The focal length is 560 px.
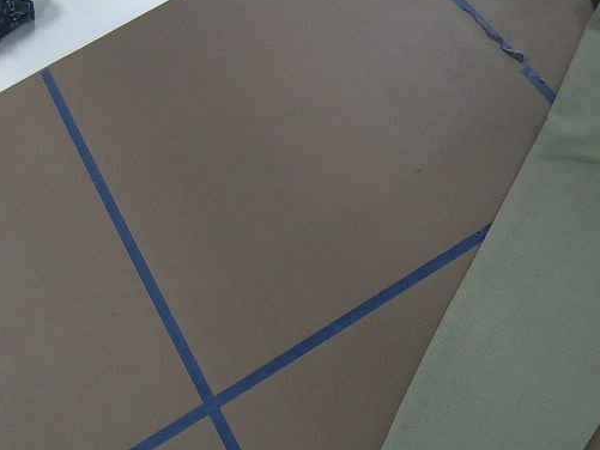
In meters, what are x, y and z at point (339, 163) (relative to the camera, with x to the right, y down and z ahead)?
(0.037, -0.057, 0.515)

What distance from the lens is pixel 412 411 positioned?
0.431m

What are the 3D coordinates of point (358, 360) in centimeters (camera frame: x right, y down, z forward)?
(4.7, 11.0, 45.0)

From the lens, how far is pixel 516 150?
498 millimetres

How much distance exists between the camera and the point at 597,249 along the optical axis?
1.501ft

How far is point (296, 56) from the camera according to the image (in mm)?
563

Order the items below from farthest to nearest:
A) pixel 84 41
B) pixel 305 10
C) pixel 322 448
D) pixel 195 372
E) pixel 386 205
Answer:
pixel 84 41, pixel 305 10, pixel 386 205, pixel 195 372, pixel 322 448

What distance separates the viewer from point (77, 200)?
0.535m

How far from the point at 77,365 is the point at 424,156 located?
356 millimetres

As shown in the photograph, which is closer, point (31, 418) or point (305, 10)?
point (31, 418)

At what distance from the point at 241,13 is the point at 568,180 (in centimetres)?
36.5

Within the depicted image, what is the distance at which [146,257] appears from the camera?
50.5 cm

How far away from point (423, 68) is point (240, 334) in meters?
0.306

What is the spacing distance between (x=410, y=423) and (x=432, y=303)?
9.6cm

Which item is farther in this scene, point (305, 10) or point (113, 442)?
point (305, 10)

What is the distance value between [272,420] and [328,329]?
0.085m

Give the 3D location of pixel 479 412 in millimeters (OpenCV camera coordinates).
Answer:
(137, 143, 425)

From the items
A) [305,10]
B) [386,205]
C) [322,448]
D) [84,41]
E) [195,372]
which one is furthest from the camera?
[84,41]

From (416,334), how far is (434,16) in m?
0.321

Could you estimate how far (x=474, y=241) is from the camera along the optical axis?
474mm

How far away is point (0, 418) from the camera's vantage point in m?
0.469

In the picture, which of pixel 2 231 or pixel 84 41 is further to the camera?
pixel 84 41

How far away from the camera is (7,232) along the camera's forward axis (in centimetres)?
53.2
